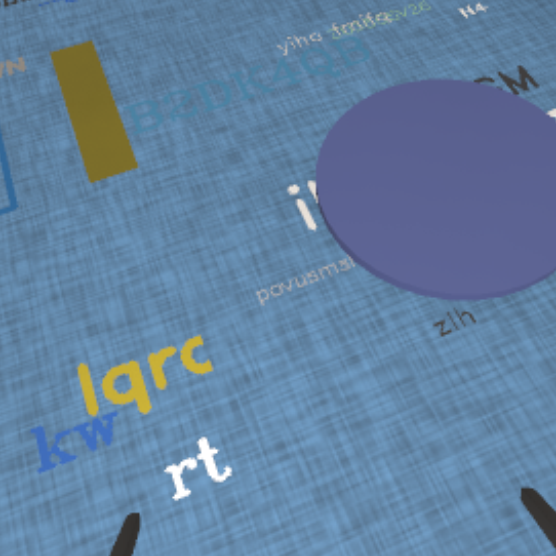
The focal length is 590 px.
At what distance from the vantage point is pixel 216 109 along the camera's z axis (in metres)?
0.23

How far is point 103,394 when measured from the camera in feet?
0.56

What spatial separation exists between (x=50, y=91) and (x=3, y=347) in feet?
0.36

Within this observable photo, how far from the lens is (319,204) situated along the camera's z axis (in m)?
0.20

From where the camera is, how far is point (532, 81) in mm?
224

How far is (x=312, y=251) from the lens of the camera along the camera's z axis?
191 mm

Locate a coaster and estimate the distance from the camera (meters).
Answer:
(454,189), 0.195 meters

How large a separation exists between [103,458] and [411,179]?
0.13 m

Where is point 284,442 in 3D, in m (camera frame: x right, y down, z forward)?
(0.002, 0.046, 0.160)

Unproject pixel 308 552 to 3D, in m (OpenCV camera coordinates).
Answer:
(0.008, 0.070, 0.145)

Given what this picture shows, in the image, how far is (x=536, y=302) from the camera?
0.18m

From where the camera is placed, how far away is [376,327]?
0.577ft

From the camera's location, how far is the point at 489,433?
15.8 cm
